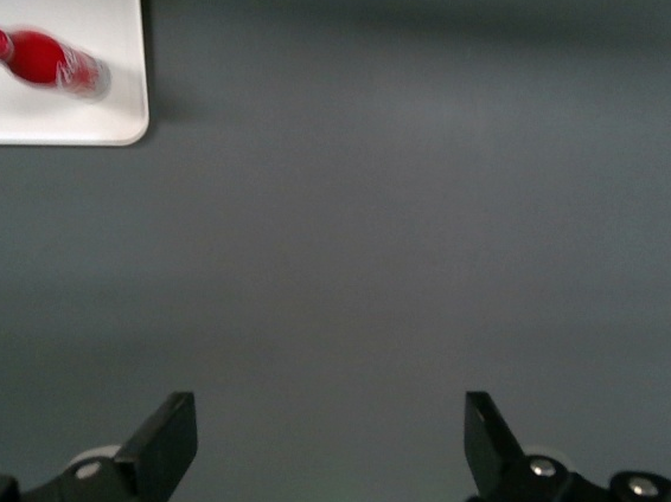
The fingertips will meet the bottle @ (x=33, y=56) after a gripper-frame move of 0.28 m to the left, 0.19 m up and 0.28 m forward.
